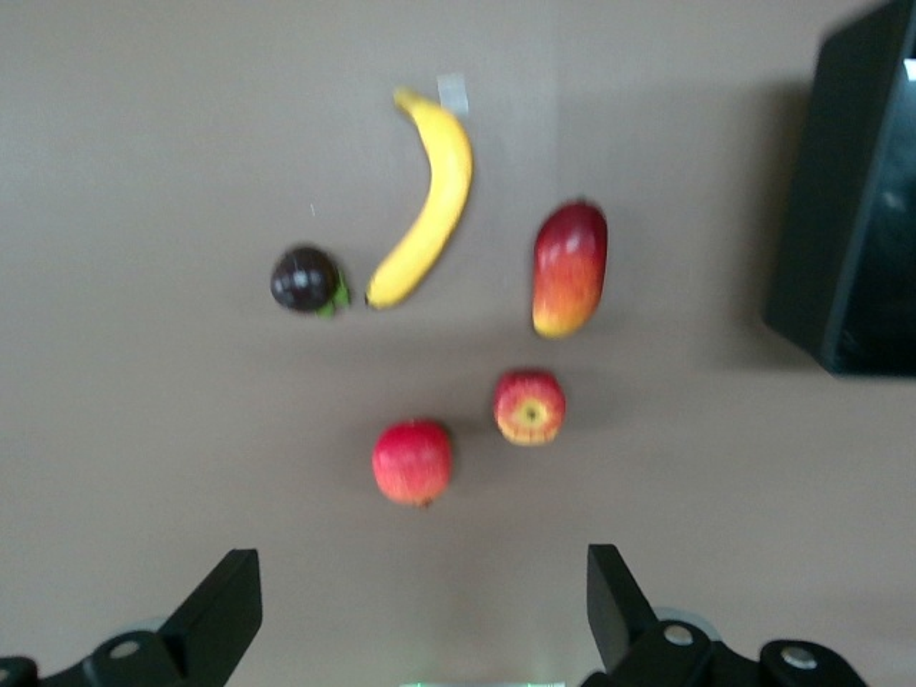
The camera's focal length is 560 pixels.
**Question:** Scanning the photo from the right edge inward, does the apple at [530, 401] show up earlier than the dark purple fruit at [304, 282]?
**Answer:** yes

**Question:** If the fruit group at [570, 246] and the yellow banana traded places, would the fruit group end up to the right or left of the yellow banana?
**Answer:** left

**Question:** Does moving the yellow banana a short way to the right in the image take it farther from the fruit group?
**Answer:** no

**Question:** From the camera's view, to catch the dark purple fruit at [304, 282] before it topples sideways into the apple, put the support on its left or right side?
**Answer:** right

